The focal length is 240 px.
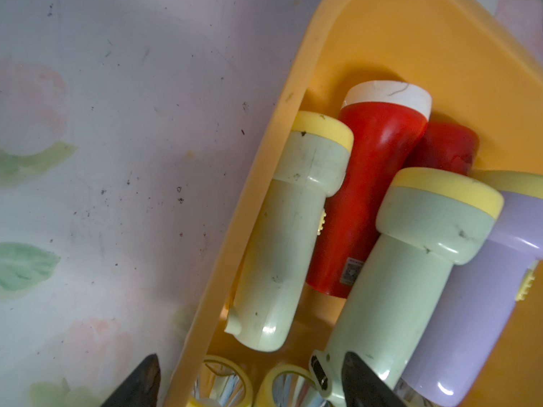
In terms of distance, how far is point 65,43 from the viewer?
12.1 centimetres

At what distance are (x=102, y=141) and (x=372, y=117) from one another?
0.148m

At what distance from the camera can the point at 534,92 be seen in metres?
0.136

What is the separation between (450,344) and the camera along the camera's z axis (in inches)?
5.21

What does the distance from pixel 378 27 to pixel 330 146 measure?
0.055 m

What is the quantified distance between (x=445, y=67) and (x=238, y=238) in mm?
135

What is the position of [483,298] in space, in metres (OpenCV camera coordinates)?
(0.108, 0.046, 0.131)

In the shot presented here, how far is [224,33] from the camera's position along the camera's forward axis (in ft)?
0.488

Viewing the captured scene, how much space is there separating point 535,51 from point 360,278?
268mm

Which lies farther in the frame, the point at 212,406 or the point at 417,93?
the point at 417,93

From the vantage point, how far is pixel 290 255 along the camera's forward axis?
0.407 ft

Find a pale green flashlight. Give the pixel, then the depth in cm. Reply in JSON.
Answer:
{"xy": [399, 287], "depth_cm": 11.8}

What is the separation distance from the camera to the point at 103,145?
127 millimetres

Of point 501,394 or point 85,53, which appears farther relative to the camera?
point 501,394

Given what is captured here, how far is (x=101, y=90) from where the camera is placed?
0.127m

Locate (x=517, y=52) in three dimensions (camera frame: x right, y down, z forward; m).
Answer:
(0.109, -0.063, 0.123)

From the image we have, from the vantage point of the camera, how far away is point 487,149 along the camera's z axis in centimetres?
17.6
